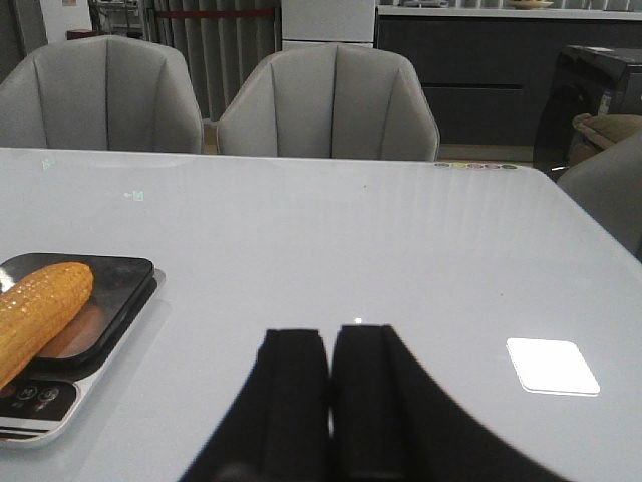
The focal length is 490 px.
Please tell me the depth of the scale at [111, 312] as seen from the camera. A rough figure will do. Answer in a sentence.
The scale at [111, 312] sits about 381mm away.
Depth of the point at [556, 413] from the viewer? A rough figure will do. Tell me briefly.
Estimated at 350mm.
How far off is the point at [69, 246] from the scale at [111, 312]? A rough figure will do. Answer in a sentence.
The distance is about 223mm.
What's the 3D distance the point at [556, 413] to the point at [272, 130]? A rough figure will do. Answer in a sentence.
I get 903mm.
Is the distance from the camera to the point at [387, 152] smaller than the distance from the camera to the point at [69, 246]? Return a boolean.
False
